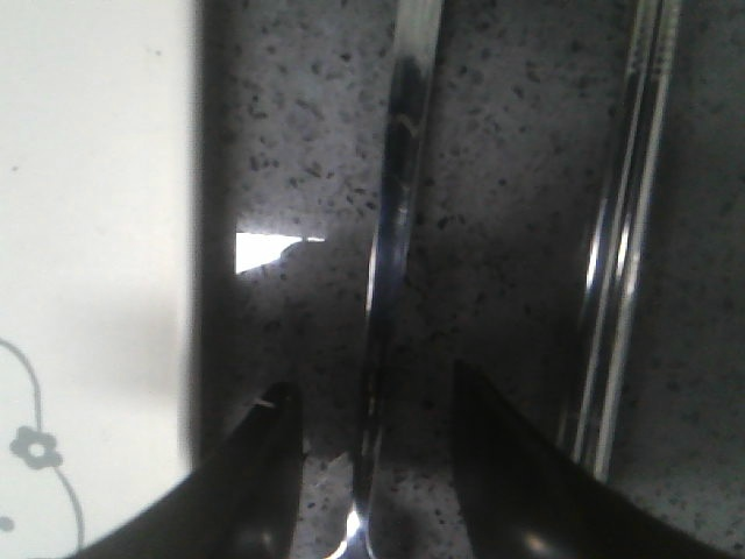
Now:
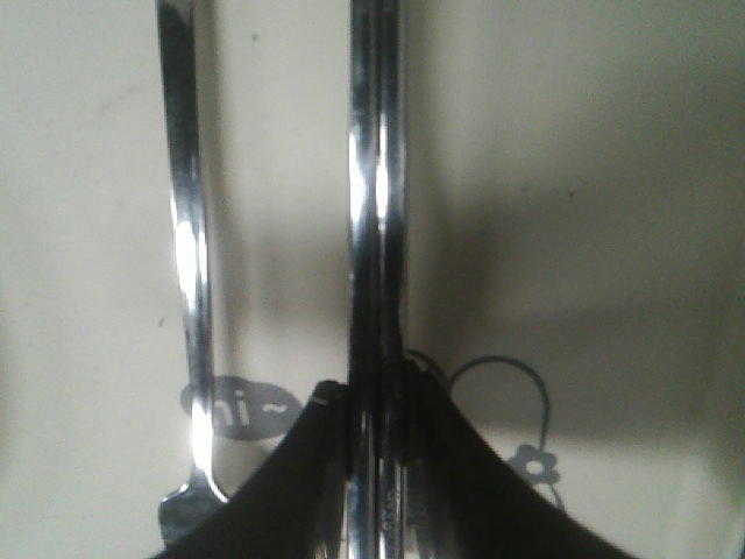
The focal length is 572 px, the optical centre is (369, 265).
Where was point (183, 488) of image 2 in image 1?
out of view
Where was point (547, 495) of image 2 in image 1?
[53, 479]
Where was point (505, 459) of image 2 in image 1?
[9, 443]
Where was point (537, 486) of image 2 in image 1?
[43, 470]
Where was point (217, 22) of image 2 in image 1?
out of view
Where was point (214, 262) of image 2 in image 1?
out of view
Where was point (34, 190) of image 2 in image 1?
out of view
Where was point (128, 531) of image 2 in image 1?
out of view
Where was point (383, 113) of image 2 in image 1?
out of view
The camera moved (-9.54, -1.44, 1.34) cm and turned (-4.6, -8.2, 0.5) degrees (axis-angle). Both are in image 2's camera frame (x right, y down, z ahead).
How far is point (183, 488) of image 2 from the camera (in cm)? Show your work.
In image 1: out of view, so can't triangulate
Depth by eye ≈ 13.9 cm
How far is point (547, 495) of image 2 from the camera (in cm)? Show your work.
In image 1: (53, 479)
Lens distortion: small
Corrected for the turn = (53, 479) rotated by (4.6, 8.2, -0.5) degrees = (160, 419)
Parallax in x = 160 - 547 = -387 px
Pixels from centre = 160 - 369 = -209 px
Depth = (focal length · move right - pixels from centre · move ahead) / parallax = (572 · (-9.54) - (-209) · 1.34) / (-387) = (-5456.88 - (-280.06)) / (-387) = -5176.82 / (-387) = 13.4 cm
